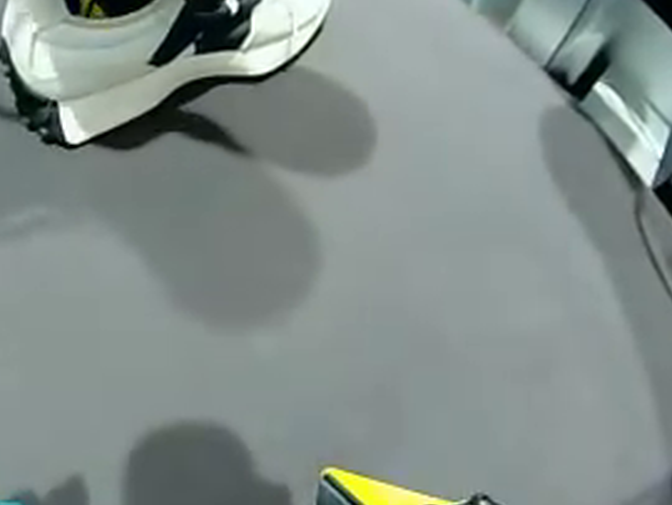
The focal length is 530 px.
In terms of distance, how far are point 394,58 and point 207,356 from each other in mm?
317

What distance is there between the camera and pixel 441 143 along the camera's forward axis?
0.421 metres

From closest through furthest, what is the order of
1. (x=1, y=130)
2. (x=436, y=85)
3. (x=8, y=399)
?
(x=8, y=399)
(x=1, y=130)
(x=436, y=85)

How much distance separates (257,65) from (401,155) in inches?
5.01

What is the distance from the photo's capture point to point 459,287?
361 mm

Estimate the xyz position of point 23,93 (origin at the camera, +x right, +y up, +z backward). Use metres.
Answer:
(-0.197, 0.111, -0.291)

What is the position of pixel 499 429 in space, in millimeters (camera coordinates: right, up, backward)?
(114, -110, -324)

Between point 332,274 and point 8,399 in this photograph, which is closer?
point 8,399

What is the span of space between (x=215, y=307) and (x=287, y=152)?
128mm

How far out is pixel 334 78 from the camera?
0.419 m

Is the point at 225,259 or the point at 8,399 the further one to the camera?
the point at 225,259

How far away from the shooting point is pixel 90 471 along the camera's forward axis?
23.5 cm

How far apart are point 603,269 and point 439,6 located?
312mm

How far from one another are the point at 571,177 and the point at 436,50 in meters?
0.171

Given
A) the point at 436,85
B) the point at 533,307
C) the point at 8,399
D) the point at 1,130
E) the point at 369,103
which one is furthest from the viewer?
the point at 436,85

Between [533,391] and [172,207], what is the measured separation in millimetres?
275

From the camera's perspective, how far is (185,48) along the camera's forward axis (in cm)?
32.4

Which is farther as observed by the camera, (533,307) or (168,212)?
(533,307)

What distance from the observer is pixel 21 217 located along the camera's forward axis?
0.932 feet

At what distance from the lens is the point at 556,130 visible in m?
0.487

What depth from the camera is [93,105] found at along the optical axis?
0.308 metres

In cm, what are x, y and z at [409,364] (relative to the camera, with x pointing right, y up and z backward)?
(4.8, -6.7, -32.3)

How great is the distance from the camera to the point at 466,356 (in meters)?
0.339
